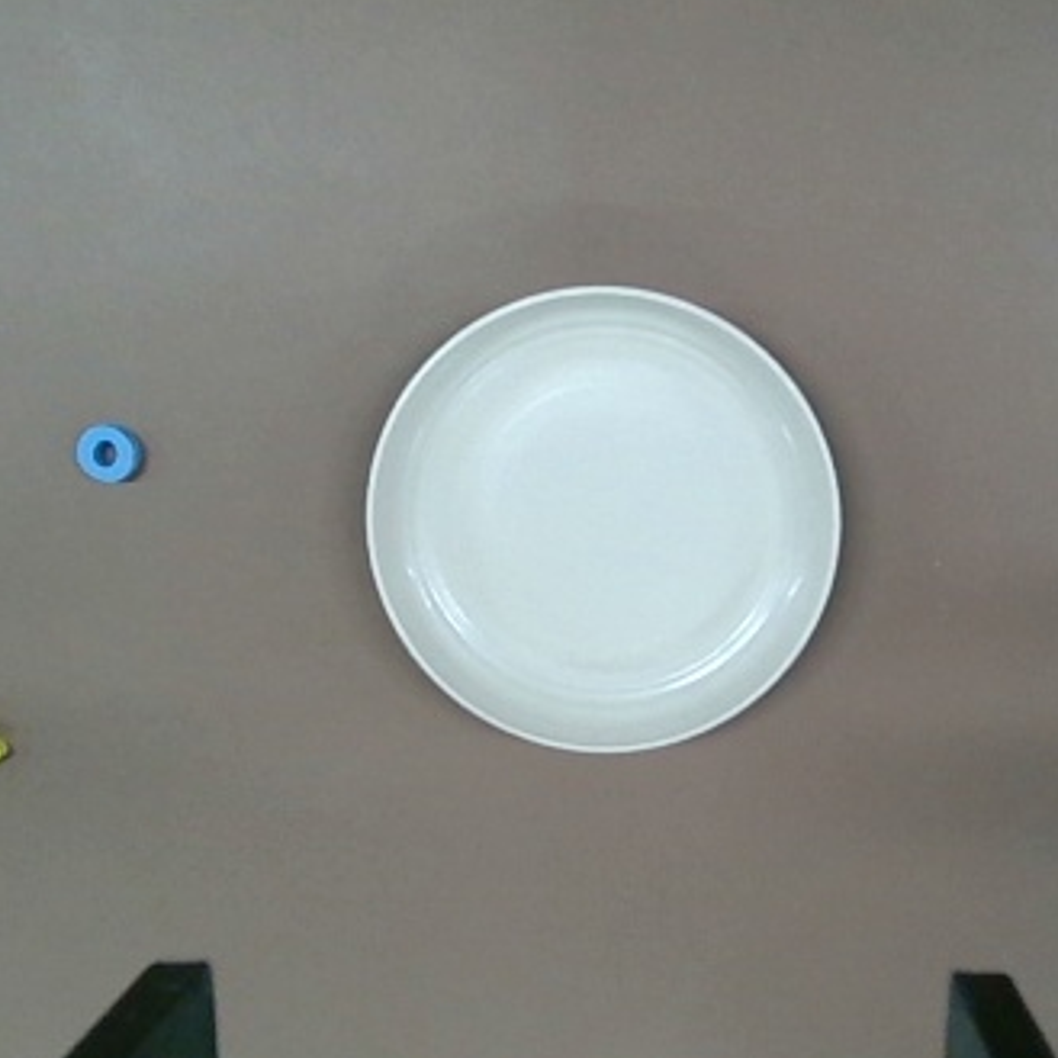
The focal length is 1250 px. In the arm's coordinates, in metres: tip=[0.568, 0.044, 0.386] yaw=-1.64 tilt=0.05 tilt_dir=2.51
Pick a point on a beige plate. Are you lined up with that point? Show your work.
Beige plate: pixel (602, 519)
Spot straight below the gripper: (665, 540)
Gap right in the image ~ -0.028 m
Gap up in the image ~ 0.009 m
Image right, in the arm's axes = (cos(yaw), sin(yaw)) = (cos(-1.64), sin(-1.64)) = (-0.069, -0.998)
Image up, in the arm's axes = (-sin(yaw), cos(yaw)) = (0.998, -0.069)
Move = gap right * image right + gap up * image up = -0.028 * (-0.069, -0.998) + 0.009 * (0.998, -0.069) = (0.011, 0.027) m
New position = tip + move = (0.568, 0.044) + (0.011, 0.027) = (0.579, 0.071) m
Length of the move = sqrt(0.011**2 + 0.027**2) = 0.029 m
Lined up (within 0.02 m)? 0.029 >= 0.02, so no
